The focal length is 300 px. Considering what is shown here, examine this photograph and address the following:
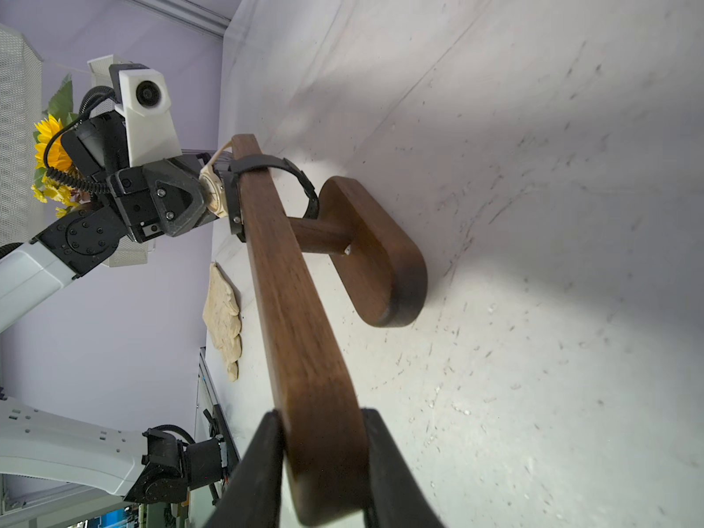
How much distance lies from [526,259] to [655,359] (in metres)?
0.049

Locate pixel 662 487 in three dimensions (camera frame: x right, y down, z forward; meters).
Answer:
(0.099, 0.067, 0.109)

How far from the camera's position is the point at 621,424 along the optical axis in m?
0.117

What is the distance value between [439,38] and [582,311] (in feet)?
0.497

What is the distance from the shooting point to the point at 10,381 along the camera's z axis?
0.532 m

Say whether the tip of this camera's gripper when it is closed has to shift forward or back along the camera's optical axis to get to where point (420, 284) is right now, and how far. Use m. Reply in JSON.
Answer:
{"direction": "forward", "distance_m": 0.080}

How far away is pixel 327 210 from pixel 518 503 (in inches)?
7.42

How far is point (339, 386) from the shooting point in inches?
3.14

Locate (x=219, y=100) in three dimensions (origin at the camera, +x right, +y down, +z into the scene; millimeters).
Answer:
(-308, -352, 645)

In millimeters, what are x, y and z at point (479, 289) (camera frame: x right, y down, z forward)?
(62, 12, 157)

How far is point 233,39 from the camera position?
0.548m

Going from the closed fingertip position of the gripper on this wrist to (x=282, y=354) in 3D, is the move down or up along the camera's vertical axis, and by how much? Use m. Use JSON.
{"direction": "up", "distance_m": 0.024}

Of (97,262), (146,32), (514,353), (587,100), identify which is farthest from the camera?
(146,32)

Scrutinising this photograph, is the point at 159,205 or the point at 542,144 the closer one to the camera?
the point at 542,144

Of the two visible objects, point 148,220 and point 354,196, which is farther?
point 148,220

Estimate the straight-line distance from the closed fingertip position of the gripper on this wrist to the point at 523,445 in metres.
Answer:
0.099

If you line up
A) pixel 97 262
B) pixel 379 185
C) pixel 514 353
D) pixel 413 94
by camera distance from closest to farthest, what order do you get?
pixel 514 353
pixel 413 94
pixel 379 185
pixel 97 262

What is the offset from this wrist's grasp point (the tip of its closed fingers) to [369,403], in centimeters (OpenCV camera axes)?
(2.1, 4.5, 12.4)

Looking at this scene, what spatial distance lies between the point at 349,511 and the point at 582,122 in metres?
0.149

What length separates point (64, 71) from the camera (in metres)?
0.478

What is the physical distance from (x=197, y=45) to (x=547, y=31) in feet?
2.363

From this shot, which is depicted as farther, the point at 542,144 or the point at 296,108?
the point at 296,108

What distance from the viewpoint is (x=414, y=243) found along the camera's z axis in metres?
0.188

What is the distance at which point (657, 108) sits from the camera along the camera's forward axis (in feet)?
0.359

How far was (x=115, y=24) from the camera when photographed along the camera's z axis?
516 millimetres

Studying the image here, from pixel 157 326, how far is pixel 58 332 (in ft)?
0.601

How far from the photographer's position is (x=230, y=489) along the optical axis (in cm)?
6.3
